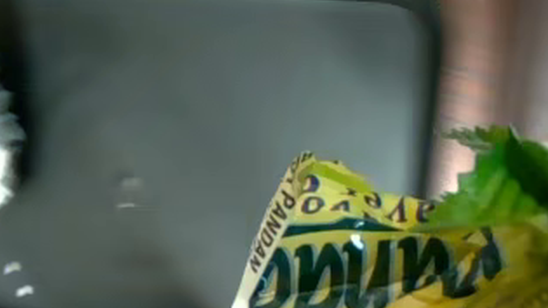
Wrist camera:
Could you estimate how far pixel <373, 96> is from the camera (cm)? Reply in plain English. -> Pixel <373, 96> sits 21.7 cm from the camera.
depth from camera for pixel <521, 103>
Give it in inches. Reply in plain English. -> The depth of pixel <521, 103> is 8.0 in.
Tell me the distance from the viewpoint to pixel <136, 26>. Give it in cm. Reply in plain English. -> The camera is separated from pixel <136, 26> by 24.1 cm.
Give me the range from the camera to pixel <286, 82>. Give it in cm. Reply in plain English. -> Pixel <286, 82> is at a depth of 22.6 cm.
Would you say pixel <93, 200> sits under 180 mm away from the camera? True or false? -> false
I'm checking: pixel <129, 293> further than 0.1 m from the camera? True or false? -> true
